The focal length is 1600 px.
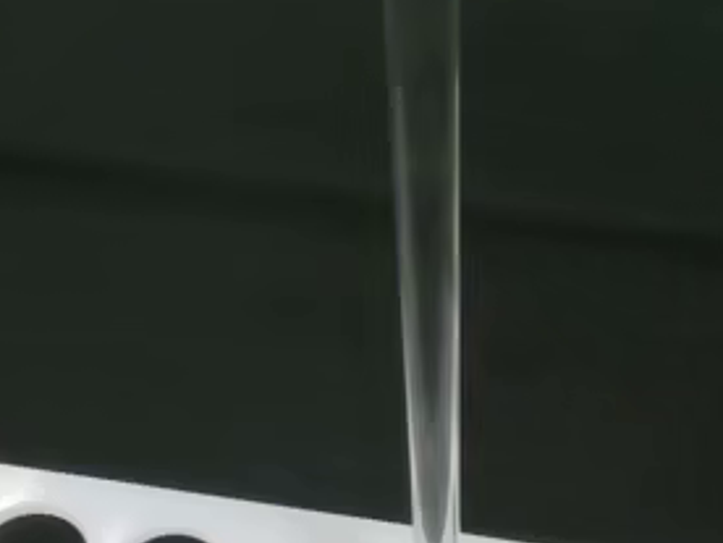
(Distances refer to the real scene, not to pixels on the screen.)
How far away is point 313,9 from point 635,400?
216mm

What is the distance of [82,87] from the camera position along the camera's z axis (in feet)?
1.844

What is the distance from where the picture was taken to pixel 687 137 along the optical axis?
1.847 feet

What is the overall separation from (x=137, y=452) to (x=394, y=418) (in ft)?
0.244

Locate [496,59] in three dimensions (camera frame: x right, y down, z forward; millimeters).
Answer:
(49, -77, 591)

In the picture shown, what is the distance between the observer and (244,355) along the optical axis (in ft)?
1.551

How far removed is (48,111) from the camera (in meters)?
0.551

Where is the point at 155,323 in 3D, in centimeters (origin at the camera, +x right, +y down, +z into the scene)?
(-6.2, 1.6, 48.0)

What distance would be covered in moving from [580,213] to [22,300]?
18.3cm

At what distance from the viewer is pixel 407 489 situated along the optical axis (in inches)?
17.30

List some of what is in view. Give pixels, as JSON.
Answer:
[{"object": "glass rod", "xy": [420, 250]}]

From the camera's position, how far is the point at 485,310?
493 millimetres

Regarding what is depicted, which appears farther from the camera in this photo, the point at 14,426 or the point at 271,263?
the point at 271,263

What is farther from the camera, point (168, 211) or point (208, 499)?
point (168, 211)

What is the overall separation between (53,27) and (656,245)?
23.1cm

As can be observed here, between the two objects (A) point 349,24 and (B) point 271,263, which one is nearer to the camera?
(B) point 271,263

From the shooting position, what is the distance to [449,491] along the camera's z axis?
0.270m

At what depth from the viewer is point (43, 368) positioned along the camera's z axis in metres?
0.464
